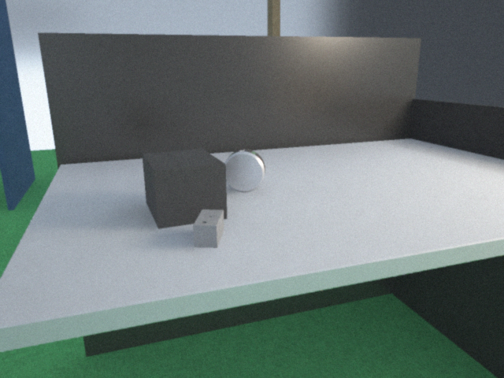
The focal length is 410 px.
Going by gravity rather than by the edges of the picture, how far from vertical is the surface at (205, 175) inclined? 0 degrees
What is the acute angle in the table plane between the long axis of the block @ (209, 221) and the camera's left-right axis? 85 degrees
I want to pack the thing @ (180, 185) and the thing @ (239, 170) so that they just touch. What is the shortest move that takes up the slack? 4.3 centimeters
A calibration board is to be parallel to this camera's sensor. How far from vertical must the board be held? 16 degrees
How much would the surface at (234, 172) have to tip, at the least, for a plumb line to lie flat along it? 0 degrees
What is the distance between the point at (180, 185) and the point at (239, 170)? 19.9 centimeters
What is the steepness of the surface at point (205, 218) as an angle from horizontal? 1 degree
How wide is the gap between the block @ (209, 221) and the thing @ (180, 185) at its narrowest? 3.0 centimeters
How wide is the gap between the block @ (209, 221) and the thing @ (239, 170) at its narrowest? 20.0 centimeters
